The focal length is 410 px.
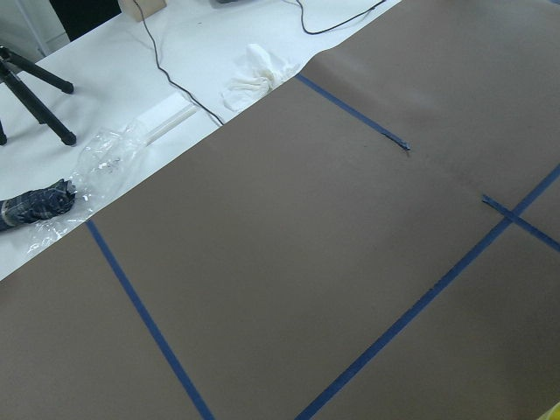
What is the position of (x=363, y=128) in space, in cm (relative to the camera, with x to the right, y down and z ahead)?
(12.0, -12.2, 58.7)

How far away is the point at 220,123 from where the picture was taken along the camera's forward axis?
0.813 m

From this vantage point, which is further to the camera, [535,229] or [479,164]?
[479,164]

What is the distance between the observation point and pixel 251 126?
0.629 meters

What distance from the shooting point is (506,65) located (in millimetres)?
605

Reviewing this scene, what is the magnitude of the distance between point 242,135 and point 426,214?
0.961 feet

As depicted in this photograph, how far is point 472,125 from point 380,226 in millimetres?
204

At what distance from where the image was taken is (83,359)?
1.553 feet

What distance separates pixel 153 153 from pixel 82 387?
17.59 inches

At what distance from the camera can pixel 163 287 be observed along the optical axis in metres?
0.506

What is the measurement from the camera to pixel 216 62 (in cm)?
94.0

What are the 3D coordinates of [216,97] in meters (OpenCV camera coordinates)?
(-0.137, -0.246, 0.872)

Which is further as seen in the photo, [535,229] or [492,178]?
[492,178]

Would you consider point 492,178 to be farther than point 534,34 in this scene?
No

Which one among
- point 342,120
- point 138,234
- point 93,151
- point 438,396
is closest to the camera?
point 438,396

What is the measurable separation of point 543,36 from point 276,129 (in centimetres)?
43.6

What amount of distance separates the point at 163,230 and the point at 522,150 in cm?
48.2

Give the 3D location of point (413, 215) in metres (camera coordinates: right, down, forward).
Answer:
(0.163, 0.004, 0.499)

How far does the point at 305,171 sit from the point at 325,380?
0.896 ft

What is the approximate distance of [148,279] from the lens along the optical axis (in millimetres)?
516

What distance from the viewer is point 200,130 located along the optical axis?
0.812m

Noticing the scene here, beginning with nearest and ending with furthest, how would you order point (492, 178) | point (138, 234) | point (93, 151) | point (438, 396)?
point (438, 396) < point (492, 178) < point (138, 234) < point (93, 151)

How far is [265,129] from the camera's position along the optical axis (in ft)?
2.038
